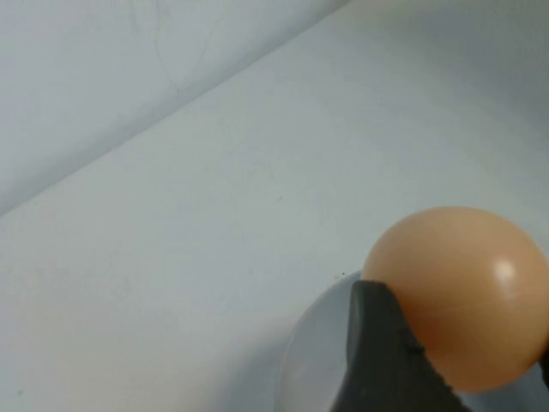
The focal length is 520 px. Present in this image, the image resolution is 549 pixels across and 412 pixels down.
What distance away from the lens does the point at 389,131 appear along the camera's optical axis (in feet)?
1.327

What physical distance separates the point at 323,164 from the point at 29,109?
232 millimetres

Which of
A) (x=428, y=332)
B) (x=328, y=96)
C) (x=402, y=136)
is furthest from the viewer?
(x=328, y=96)

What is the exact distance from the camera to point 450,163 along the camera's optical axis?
367mm

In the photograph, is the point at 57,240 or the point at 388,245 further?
the point at 57,240

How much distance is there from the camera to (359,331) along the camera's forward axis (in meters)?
0.090

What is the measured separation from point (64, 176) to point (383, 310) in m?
0.425

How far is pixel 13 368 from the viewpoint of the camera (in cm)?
33.9

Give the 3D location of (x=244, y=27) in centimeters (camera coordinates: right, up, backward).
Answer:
(-3.0, 17.2, -49.3)

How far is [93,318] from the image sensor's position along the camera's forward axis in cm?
35.2

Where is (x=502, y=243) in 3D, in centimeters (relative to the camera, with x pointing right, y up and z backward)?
(4.9, -0.7, -11.4)

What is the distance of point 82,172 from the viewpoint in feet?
1.535

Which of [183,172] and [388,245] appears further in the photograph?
[183,172]

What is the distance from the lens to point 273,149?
42.4 cm

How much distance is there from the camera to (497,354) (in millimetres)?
111

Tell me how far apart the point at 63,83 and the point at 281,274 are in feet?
0.771

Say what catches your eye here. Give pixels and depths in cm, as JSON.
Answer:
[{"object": "egg", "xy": [459, 292], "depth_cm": 11.0}]

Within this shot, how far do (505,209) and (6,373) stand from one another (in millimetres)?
334
